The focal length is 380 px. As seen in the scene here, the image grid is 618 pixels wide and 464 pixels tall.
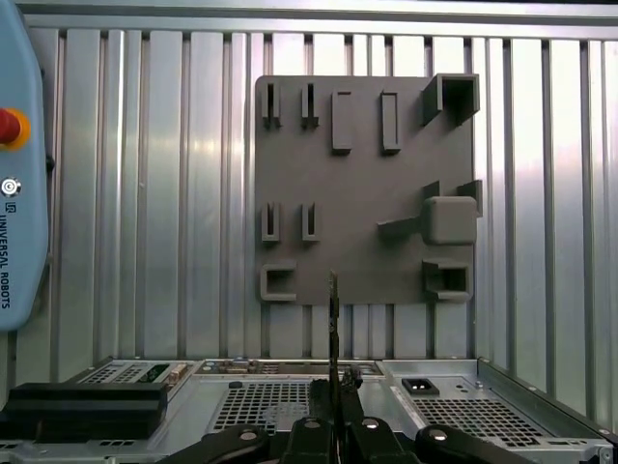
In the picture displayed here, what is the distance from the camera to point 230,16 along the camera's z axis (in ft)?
1.221

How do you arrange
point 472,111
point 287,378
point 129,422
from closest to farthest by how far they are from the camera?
point 129,422 < point 287,378 < point 472,111

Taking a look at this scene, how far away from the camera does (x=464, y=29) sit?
375mm

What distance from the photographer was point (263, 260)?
359 mm

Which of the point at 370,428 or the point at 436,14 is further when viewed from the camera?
the point at 436,14

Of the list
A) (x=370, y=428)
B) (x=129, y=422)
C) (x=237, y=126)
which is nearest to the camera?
(x=370, y=428)

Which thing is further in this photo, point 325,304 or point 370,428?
point 325,304

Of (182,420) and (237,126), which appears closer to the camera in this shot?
(182,420)

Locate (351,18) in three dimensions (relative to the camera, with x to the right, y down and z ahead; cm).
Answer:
(4.4, -21.6, 37.6)

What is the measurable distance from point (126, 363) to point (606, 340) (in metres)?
0.453

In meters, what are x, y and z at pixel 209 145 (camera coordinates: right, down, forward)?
(-0.094, -0.087, 0.363)

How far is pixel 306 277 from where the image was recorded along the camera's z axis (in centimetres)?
35.9

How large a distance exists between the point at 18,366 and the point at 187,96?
0.297 meters

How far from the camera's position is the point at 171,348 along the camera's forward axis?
357mm

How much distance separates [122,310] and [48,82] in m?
0.226

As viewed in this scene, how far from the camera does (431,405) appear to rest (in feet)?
0.934

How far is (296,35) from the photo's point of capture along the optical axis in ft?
1.213

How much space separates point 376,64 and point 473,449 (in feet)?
1.157

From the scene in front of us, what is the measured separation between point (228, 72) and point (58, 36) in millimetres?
165

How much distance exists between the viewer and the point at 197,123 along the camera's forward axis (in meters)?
0.364

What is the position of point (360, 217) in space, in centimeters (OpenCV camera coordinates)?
(5.0, -1.9, 36.1)

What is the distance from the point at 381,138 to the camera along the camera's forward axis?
362mm

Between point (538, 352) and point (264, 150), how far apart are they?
0.327 metres
